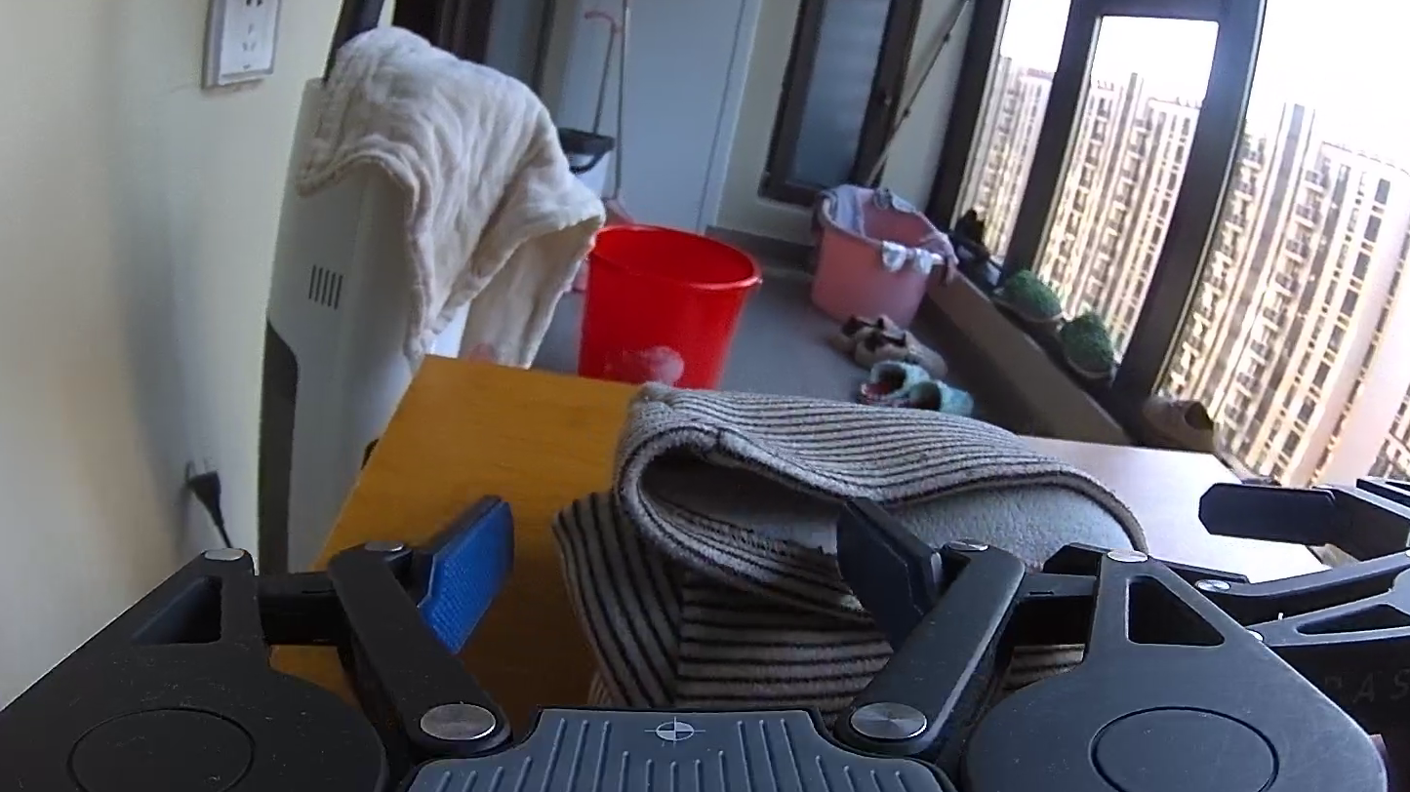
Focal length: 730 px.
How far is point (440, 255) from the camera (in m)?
0.402
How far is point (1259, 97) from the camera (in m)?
1.068
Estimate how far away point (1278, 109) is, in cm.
101.6
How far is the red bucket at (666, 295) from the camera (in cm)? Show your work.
Real size ≈ 27.8 cm
Edge pixels: (585, 298), (738, 315)
Size in pixels = √((738 − 585)² + (315 − 298)²) = 154 px
Distance = focal length × real size / size in pixels = 730 × 27.8 / 154 = 131.8 cm
